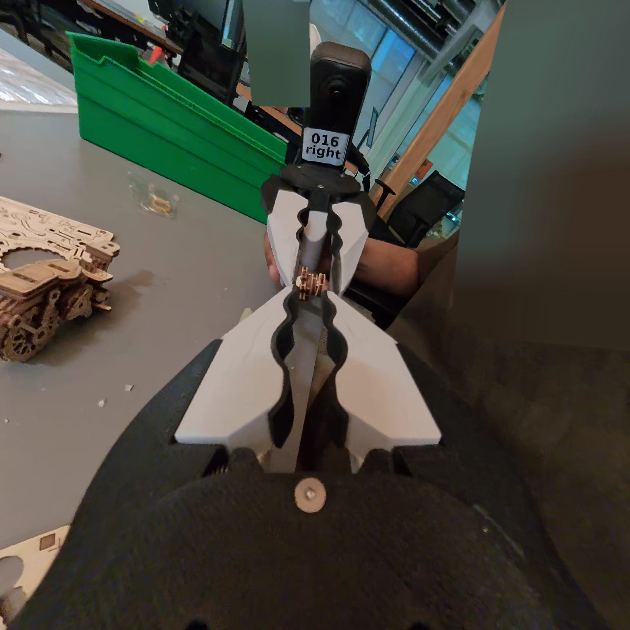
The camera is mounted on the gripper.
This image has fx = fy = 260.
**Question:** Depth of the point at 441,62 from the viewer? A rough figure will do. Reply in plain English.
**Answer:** The z-distance from the camera to the point at 441,62 is 3.8 meters.

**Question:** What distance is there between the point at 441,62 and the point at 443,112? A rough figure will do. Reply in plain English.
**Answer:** A straight line from the point at 441,62 to the point at 443,112 would be 2.6 meters long.

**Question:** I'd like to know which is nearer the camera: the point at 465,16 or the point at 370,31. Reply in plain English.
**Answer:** The nearer to the camera, of the point at 465,16 and the point at 370,31, is the point at 465,16.

